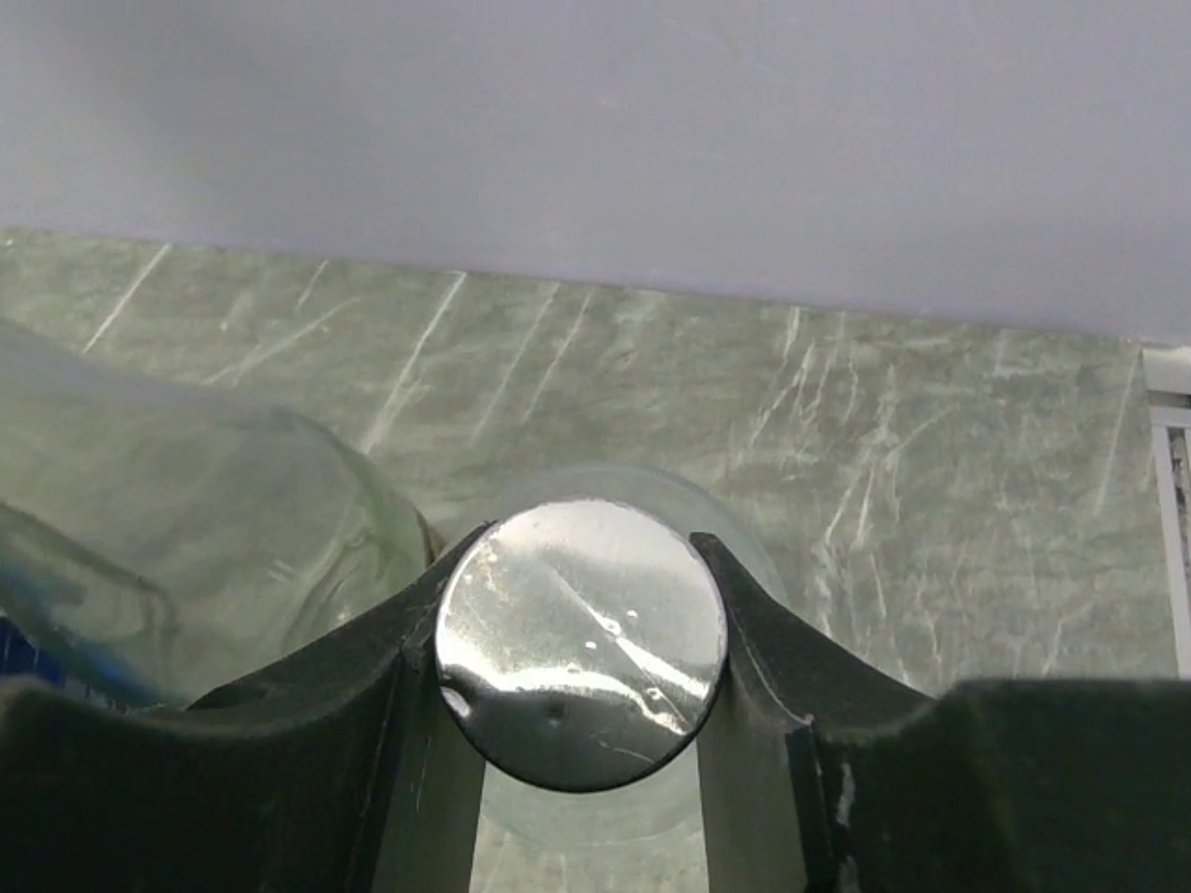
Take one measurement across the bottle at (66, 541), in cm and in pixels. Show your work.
Physical span ~ 4.6 cm
Opposite edges: (29, 634), (134, 374)
Span in pixels = sqrt((134 - 29)**2 + (634 - 374)**2) = 280 px
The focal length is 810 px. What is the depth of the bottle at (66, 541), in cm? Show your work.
Distance = focal length * physical span / span in pixels = 810 * 4.6 / 280 = 13.3 cm
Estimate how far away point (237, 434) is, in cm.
16.0
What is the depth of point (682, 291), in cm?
39.3
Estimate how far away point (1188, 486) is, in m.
0.376
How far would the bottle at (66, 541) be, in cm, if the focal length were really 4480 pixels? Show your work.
Distance = focal length * physical span / span in pixels = 4480 * 4.6 / 280 = 73.6 cm
